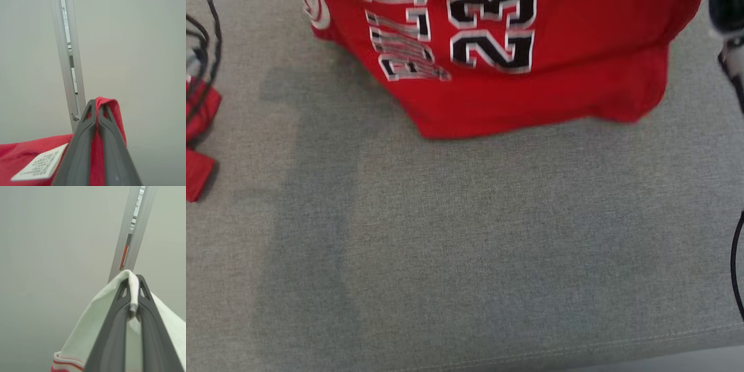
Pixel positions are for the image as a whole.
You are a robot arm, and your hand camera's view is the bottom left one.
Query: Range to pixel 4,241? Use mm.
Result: 421 millimetres
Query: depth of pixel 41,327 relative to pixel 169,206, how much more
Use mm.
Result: 102 millimetres
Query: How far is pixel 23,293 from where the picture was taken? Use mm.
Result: 477 millimetres
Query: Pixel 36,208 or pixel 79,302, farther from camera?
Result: pixel 79,302
